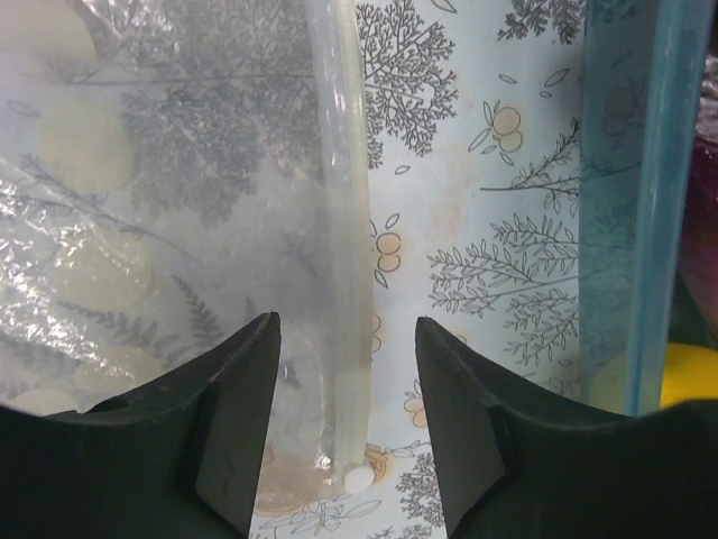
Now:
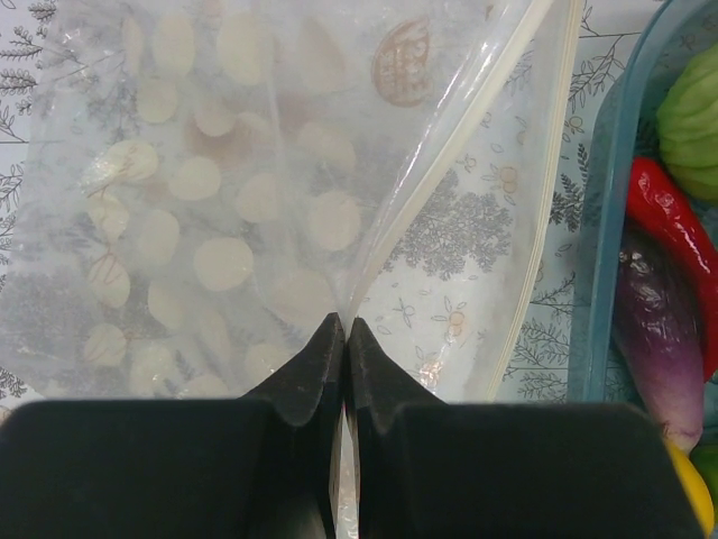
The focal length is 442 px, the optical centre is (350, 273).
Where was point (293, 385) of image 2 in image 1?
on the gripper
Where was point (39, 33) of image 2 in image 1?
out of view
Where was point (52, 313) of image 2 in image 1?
out of view
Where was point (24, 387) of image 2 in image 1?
out of view
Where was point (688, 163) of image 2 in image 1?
out of view
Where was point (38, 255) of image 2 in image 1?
out of view
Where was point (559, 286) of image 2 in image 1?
[552, 152]
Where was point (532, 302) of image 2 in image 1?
[510, 189]
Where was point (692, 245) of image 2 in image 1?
out of view
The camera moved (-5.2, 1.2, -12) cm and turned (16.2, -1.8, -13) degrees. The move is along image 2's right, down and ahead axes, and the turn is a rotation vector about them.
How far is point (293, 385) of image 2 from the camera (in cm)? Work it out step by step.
In image 1: it moves with the camera, so can't triangulate
Estimated depth ≈ 8.6 cm
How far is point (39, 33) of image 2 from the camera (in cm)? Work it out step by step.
In image 1: out of view, so can't triangulate
Estimated depth ≈ 25.1 cm
